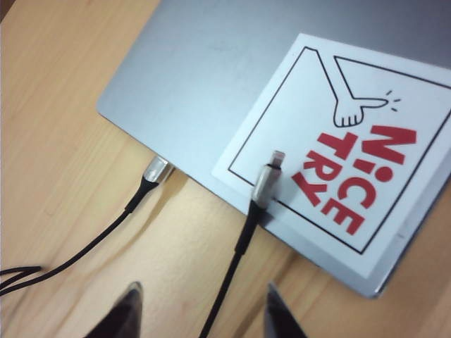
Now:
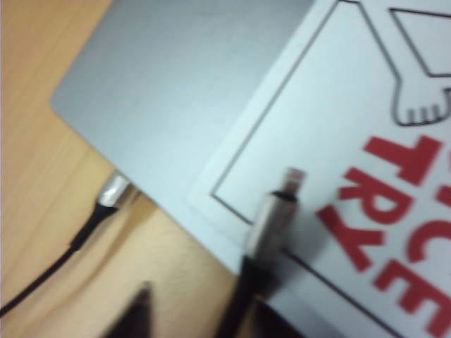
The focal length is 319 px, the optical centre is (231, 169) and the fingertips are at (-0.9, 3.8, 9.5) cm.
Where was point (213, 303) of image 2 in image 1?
[229, 240]
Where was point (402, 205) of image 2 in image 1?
[337, 170]
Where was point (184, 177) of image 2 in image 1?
[208, 159]
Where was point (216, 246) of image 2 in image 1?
[232, 200]
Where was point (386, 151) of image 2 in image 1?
[329, 141]
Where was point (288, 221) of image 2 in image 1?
[276, 180]
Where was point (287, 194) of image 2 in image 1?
[274, 165]
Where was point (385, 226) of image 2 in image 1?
[327, 181]
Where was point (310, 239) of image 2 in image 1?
[288, 191]
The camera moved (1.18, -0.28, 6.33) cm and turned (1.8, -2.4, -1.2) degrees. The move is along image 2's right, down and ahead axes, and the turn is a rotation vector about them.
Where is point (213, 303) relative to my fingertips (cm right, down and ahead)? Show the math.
Same point in image 1: (229, 240)
Lens distortion: small
With the camera's turn undone = (229, 240) rotated by (-1.8, 2.4, 1.2) degrees = (241, 251)
Disparity in y = 251 − 303 = -52 px
Pixels from centre = 251 − 169 = 82 px
Depth = (focal length × move down − pixels from centre × move ahead) / disparity = (319 × (-0.28) − 82 × 6.33) / (-52) = (-89.32 − 519.06) / (-52) = -608.38 / (-52) = 11.7 cm
Right of the camera = (x − centre x) × depth / focal length = (213 − 231) × 11.7 / 319 = -0.7 cm
Down from the camera = (y − centre y) × depth / focal length = (303 − 169) × 11.7 / 319 = 4.9 cm
From the fingertips = (right, down, depth) − fingertips = (-0.7, 4.9, 11.7) − (-0.9, 3.8, 9.5) = (0.2, 1.1, 2.2) cm
If I closed now, would that point be between the fingertips? no
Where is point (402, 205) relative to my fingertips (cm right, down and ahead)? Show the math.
Same point in image 1: (337, 170)
Lens distortion: small
With the camera's turn undone = (337, 170) rotated by (-1.8, 2.4, 1.2) degrees = (352, 183)
Disparity in x = 352 − 402 = -50 px
Pixels from centre = 352 − 231 = 121 px
Depth = (focal length × move right − pixels from centre × move ahead) / disparity = (319 × 1.18 − 121 × 6.33) / (-50) = (376.42 − 765.93) / (-50) = -389.51 / (-50) = 7.8 cm
Right of the camera = (x − centre x) × depth / focal length = (402 − 231) × 7.8 / 319 = 4.2 cm
Down from the camera = (y − centre y) × depth / focal length = (205 − 169) × 7.8 / 319 = 0.9 cm
From the fingertips = (right, down, depth) − fingertips = (4.2, 0.9, 7.8) − (-0.9, 3.8, 9.5) = (5.1, -2.9, -1.7) cm
If I closed now, would that point be between the fingertips? no
